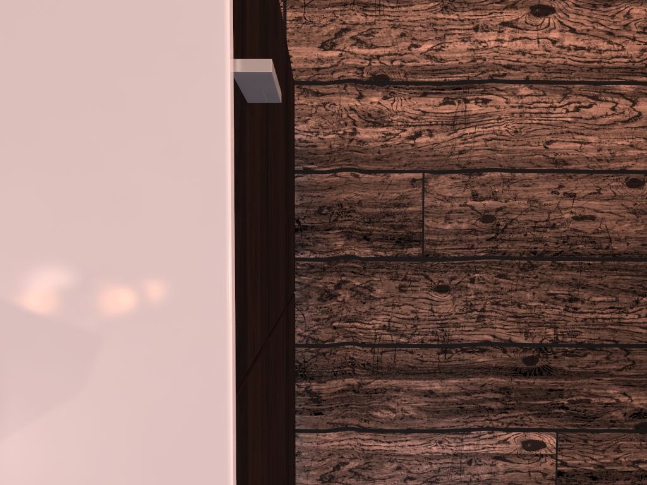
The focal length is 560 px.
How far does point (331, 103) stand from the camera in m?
1.23

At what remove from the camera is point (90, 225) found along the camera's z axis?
0.29 m

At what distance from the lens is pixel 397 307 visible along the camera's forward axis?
4.06ft

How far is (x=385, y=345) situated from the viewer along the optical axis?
124 cm

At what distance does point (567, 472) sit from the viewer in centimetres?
127

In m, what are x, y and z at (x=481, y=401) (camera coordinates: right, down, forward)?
(0.35, 0.31, 1.25)

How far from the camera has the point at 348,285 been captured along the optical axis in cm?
123

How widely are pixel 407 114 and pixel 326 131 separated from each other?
0.18 metres

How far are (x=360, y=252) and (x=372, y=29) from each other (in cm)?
49

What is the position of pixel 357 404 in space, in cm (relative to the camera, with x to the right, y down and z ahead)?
(8, 31, 126)

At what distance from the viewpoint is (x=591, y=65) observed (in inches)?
48.2

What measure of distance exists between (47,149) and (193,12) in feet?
0.34

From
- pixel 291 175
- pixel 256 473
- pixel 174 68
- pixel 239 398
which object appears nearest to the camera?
pixel 174 68

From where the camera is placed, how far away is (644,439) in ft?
4.14

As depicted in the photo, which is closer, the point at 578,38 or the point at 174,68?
the point at 174,68

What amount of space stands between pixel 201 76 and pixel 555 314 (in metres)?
1.13

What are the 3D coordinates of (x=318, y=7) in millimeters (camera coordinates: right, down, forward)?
(-12, -566, 1230)

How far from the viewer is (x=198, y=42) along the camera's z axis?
0.96ft

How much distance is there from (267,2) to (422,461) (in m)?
1.05

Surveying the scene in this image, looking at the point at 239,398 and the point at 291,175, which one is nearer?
the point at 239,398

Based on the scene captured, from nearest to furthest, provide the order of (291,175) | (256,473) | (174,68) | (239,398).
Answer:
(174,68)
(239,398)
(256,473)
(291,175)

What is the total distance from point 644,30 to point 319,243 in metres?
0.85

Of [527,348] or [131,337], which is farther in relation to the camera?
[527,348]
